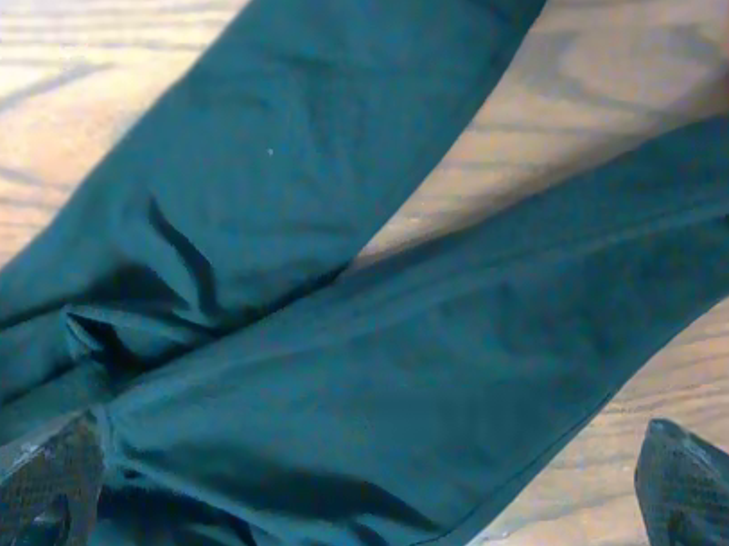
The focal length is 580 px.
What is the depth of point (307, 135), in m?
0.320
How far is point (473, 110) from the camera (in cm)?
31.0
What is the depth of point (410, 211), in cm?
31.2
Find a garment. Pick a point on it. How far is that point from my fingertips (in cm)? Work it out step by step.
Where the fingertips would meet: at (368, 463), depth ≈ 9.5 cm
Garment: at (333, 410), depth ≈ 31.0 cm
Forward = object depth - fingertip depth = 31.0 - 9.5 = 21.5 cm
Right of the fingertips ≈ -1.9 cm
Down from the fingertips ≈ 5.1 cm
Total distance = √(forward² + right² + down²) = √(21.5² + (-1.9)² + 5.1²) = 22.2 cm
